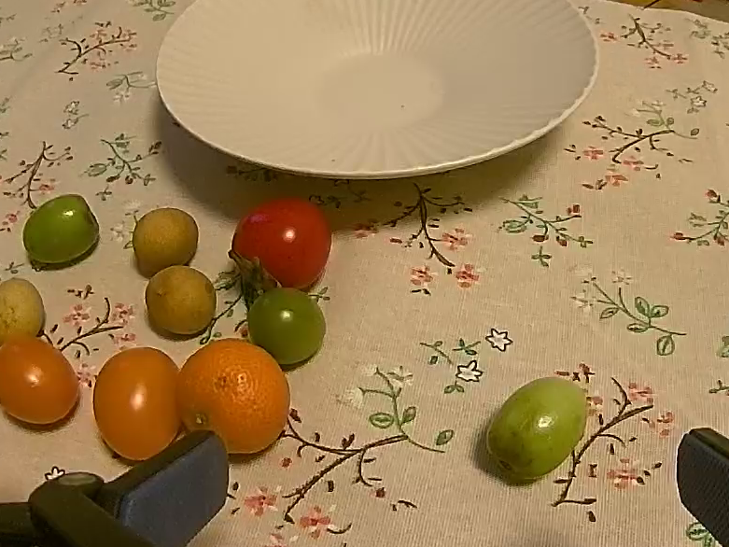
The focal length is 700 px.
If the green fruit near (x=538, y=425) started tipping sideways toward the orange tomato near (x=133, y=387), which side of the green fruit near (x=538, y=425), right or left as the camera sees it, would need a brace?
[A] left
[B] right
A
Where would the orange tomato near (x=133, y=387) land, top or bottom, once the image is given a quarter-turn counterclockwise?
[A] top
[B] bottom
B
